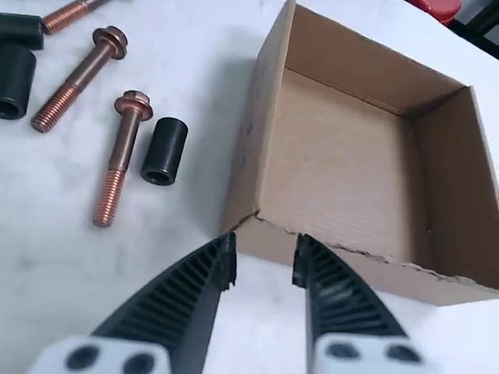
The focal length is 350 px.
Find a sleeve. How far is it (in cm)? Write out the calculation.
Position in the image: (164, 151)
Edge pixels: (155, 183), (174, 118)
Size in pixels = √((174 - 155)² + (183 - 118)²) = 68 px
True size ≈ 3.6 cm
Distance = focal length · true size / size in pixels = 350 · 3.6 / 68 = 18.5 cm
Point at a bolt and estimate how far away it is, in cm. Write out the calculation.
Position in the image: (116, 159)
Edge pixels: (112, 222), (137, 91)
Size in pixels = √((137 - 112)² + (222 - 91)²) = 133 px
True size ≈ 6.8 cm
Distance = focal length · true size / size in pixels = 350 · 6.8 / 133 = 17.9 cm
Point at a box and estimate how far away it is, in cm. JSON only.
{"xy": [257, 156], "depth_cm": 16.1}
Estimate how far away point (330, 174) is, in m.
0.221
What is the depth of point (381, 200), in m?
0.228
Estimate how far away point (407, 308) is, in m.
0.205
